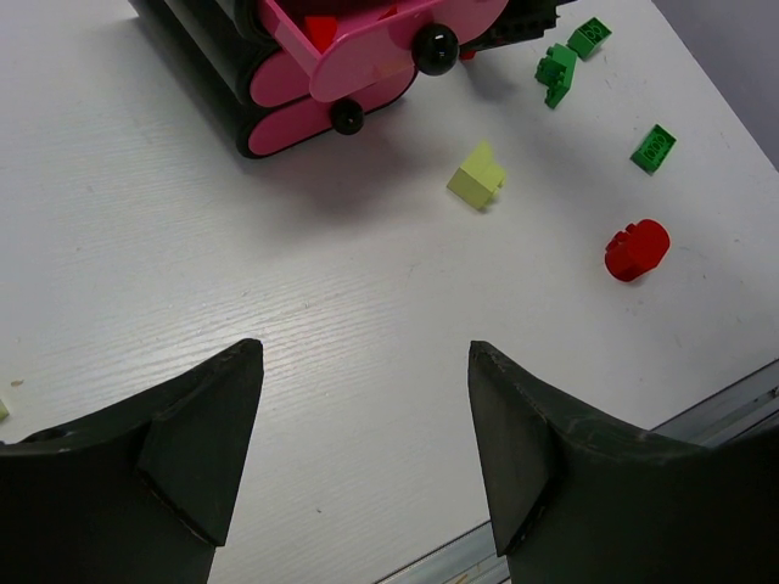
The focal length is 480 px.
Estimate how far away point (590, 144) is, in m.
0.54
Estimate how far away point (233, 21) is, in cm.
28.3
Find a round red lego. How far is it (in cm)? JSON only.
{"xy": [638, 250], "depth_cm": 45.5}
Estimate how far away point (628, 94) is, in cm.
59.5
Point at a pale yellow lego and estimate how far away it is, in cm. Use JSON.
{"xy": [476, 178], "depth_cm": 43.5}
